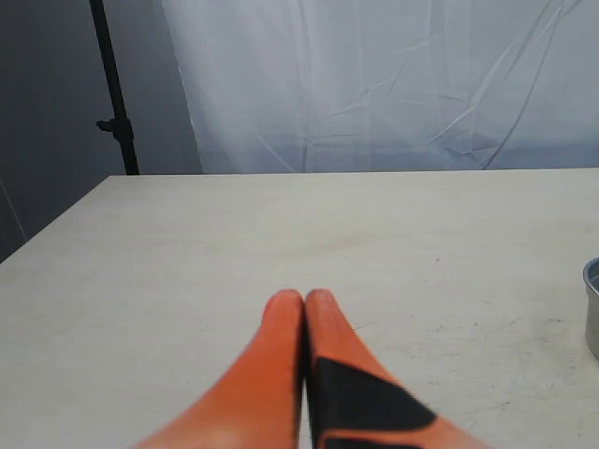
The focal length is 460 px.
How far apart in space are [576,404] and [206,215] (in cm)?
44.4

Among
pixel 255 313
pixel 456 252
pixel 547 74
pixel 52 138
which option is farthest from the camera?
pixel 52 138

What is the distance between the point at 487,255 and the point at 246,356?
452 millimetres

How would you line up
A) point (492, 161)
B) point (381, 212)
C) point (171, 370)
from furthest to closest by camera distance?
1. point (492, 161)
2. point (381, 212)
3. point (171, 370)

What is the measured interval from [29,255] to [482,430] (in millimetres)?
514

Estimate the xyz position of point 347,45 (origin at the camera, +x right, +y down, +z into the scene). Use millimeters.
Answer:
(73, -235, 685)

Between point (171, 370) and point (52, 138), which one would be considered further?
point (52, 138)

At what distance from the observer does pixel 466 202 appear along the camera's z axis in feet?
1.951

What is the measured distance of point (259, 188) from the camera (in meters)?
0.678

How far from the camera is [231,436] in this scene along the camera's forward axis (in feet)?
0.197

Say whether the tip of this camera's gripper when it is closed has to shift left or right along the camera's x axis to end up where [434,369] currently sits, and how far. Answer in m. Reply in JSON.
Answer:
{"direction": "right", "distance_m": 0.103}

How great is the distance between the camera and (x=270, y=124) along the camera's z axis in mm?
763

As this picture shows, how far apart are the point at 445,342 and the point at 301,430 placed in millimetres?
140

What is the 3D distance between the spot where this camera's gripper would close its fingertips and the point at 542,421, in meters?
0.277

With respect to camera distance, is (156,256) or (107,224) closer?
(156,256)

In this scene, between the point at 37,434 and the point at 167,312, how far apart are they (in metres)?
0.138

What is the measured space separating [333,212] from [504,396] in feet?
1.007

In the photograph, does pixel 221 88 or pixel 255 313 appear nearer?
pixel 255 313

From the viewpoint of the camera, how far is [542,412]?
0.318 m

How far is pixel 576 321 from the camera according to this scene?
392mm

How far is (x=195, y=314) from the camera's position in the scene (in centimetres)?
43.4

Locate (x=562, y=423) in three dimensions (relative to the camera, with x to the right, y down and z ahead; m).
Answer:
(0.176, 0.147, 0.311)

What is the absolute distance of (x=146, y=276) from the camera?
0.496 meters

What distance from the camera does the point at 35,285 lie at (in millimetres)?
497

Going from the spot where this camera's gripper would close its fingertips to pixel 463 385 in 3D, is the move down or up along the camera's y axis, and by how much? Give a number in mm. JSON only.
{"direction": "down", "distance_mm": 102}

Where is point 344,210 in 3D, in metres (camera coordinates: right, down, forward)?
(0.060, 0.009, 0.597)

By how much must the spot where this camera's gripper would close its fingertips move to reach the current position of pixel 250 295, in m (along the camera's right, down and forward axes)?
(-0.049, 0.058, 0.333)
